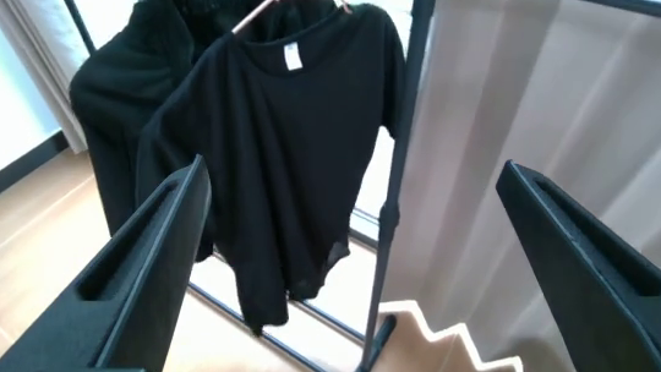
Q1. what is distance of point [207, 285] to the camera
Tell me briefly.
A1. Around 142 cm.

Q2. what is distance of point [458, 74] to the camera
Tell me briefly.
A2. Around 70 cm.

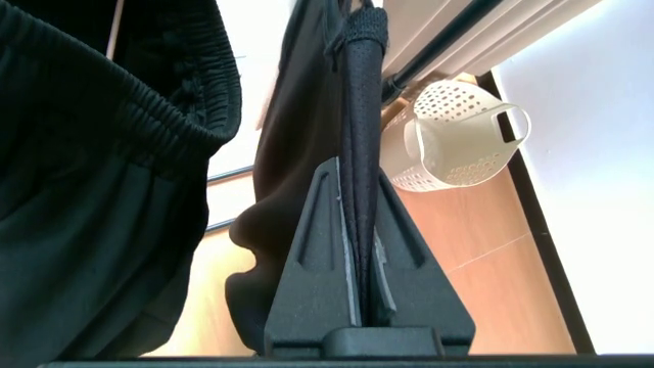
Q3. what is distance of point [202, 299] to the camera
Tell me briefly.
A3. Around 111 cm.

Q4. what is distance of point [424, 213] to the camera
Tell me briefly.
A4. Around 141 cm.

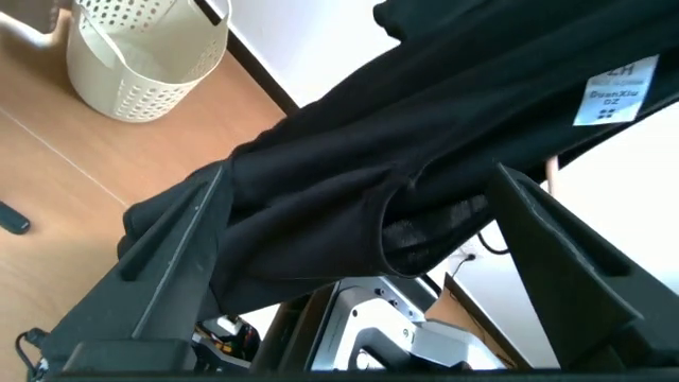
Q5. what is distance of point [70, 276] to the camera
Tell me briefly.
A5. Around 90 cm.

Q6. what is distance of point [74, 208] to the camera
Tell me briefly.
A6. Around 96 cm.

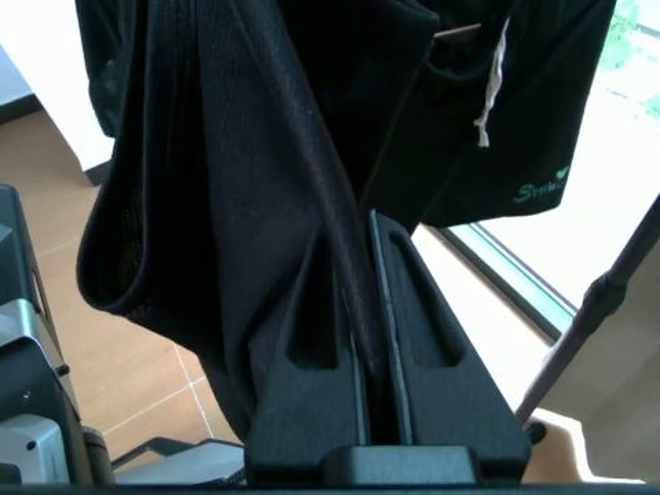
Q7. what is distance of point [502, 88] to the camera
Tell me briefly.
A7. Around 57 cm.

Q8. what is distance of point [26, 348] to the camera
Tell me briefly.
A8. Around 41 cm.

